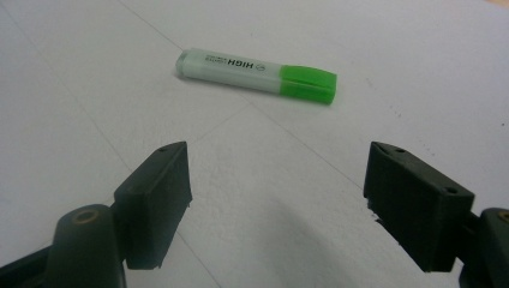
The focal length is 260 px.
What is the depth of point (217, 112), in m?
0.187
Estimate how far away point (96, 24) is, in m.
0.247
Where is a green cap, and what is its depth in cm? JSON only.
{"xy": [307, 83], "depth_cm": 18.7}
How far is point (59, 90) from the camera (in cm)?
19.6
